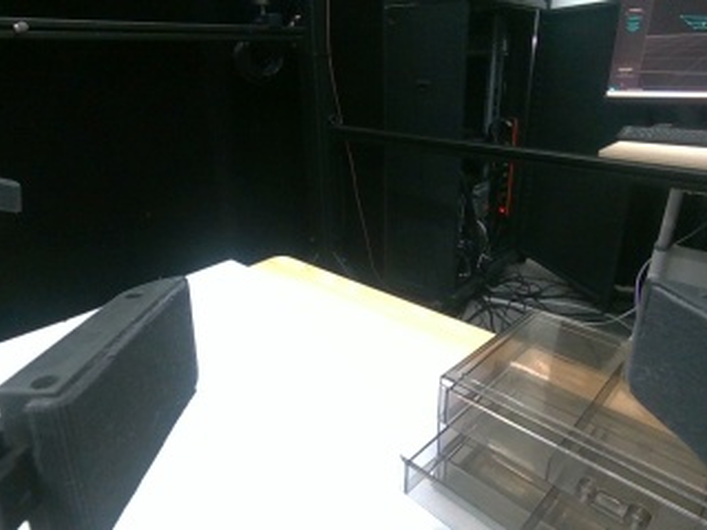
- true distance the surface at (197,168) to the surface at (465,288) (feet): 4
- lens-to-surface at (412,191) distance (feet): 6
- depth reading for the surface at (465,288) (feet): 6
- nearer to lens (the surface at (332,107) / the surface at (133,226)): surface at (133,226)
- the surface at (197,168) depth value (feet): 4
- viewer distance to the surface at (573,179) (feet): 6
